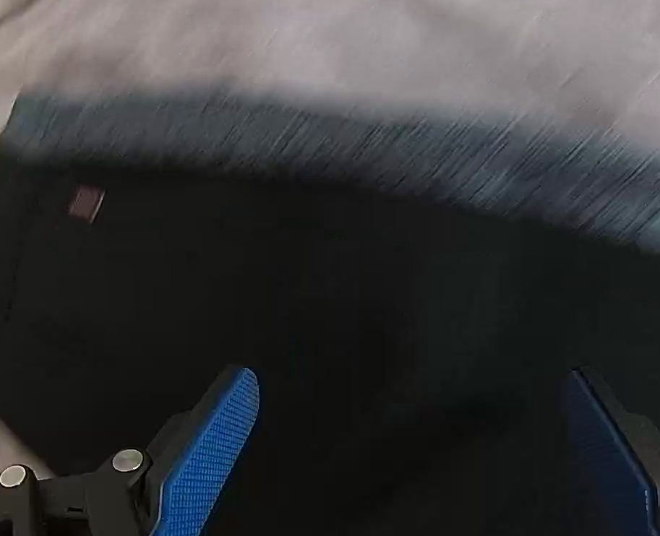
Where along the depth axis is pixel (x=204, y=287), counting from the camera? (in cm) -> Pixel (x=204, y=287) sits about 16.9 cm away.
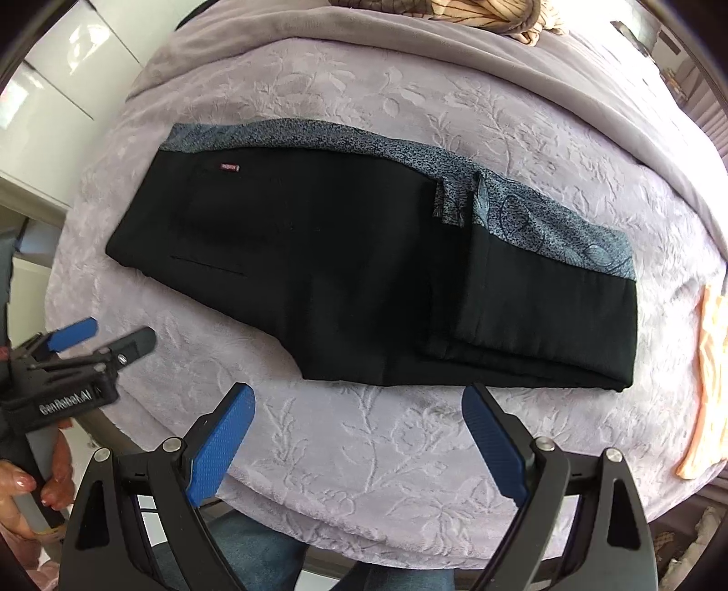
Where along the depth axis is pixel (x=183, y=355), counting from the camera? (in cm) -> Pixel (x=183, y=355) sits about 21.4 cm away.
